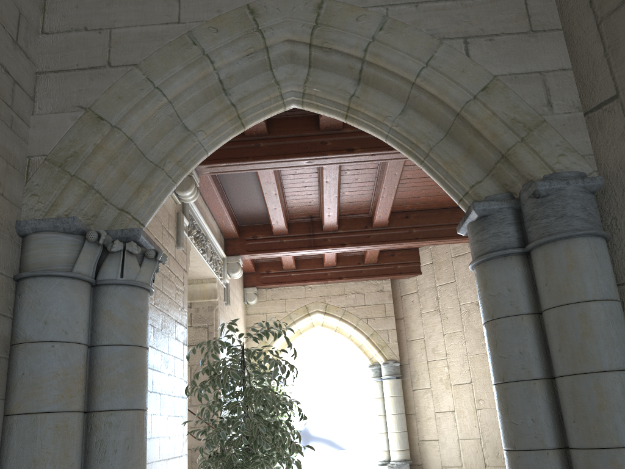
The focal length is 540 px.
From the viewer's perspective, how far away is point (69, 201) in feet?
6.58

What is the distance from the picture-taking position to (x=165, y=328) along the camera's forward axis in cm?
373

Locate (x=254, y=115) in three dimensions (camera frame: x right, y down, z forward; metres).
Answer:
(-0.25, -0.62, 2.33)

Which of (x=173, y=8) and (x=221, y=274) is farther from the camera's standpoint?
(x=221, y=274)

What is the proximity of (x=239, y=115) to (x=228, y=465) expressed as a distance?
6.23ft

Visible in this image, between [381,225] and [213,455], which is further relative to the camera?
[381,225]

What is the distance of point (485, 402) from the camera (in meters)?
6.74

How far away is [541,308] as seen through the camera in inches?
76.8

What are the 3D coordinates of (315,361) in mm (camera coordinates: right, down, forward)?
(48, 1774, 9396)

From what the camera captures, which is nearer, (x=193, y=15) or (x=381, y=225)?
(x=193, y=15)

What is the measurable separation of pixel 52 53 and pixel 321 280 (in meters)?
5.78

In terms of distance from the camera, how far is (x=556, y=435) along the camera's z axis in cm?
184

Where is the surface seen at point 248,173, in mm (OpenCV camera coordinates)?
(-612, -824, 5184)

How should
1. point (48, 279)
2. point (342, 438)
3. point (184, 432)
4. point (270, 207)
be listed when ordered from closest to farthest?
1. point (48, 279)
2. point (184, 432)
3. point (270, 207)
4. point (342, 438)

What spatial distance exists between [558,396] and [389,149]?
104 inches

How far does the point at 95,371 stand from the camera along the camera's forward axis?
1.95m

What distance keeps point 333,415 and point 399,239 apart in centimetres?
405

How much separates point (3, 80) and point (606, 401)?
2.33 metres

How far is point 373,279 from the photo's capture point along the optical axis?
7800mm

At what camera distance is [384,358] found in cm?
753

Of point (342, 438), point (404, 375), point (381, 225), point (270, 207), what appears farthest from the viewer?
point (342, 438)

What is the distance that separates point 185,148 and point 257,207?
12.3 ft

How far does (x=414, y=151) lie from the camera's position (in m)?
2.25
